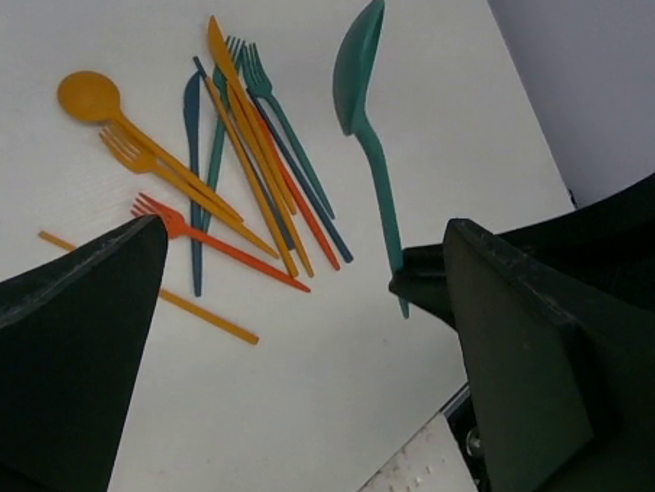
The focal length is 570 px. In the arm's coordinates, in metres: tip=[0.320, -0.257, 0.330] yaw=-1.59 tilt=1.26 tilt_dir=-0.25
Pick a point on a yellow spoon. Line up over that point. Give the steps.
Yellow spoon: pixel (88, 96)
Going straight down, the gripper lands at: (64, 294)
Offset right in the picture ≈ -0.004 m
Offset up in the picture ≈ 0.145 m
Picture right, in the arm's axes = (cos(yaw), sin(yaw)) = (cos(-1.59), sin(-1.59)) = (-0.019, -1.000)
Picture up, in the arm's axes = (-sin(yaw), cos(yaw)) = (1.000, -0.019)
Move = offset right × picture right + offset up × picture up = -0.004 × (-0.019, -1.000) + 0.145 × (1.000, -0.019) = (0.145, 0.001) m
Goal = tip + move = (0.320, -0.257) + (0.145, 0.001) = (0.465, -0.256) m
Distance to move = √(0.145² + 0.001²) = 0.145 m
Lined up before the move (within 0.02 m)? 0.145 ≥ 0.02, so no
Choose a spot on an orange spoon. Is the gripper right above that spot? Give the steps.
Orange spoon: pixel (191, 233)
Going straight down, the gripper lands at: (64, 294)
Offset right in the picture ≈ 0.085 m
Offset up in the picture ≈ 0.051 m
Picture right, in the arm's axes = (cos(yaw), sin(yaw)) = (cos(-1.59), sin(-1.59)) = (-0.019, -1.000)
Picture up, in the arm's axes = (-sin(yaw), cos(yaw)) = (1.000, -0.019)
Move = offset right × picture right + offset up × picture up = 0.085 × (-0.019, -1.000) + 0.051 × (1.000, -0.019) = (0.049, -0.086) m
Goal = tip + move = (0.320, -0.257) + (0.049, -0.086) = (0.369, -0.343) m
Distance to move = √(0.049² + (-0.086)²) = 0.099 m
Lined up (within 0.02 m)? 0.099 ≥ 0.02, so no
